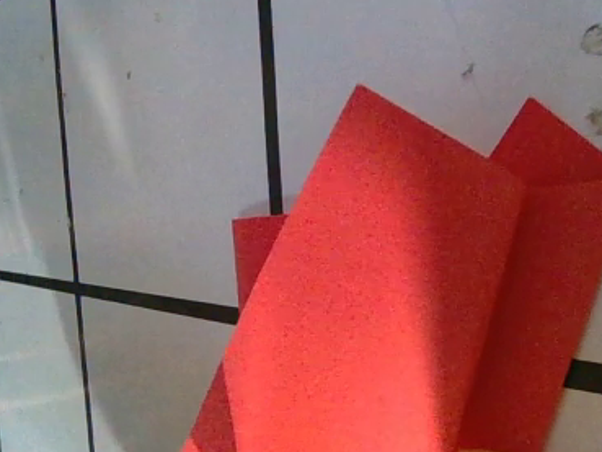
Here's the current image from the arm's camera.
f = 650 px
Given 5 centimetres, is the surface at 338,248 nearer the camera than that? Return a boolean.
False
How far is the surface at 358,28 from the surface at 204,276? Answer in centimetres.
6.6 centimetres.
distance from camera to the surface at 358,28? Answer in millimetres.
105 millimetres.
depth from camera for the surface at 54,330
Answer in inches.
8.6 inches.
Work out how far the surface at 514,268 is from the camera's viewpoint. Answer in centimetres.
8.5 centimetres.
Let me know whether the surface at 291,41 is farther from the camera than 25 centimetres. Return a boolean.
False
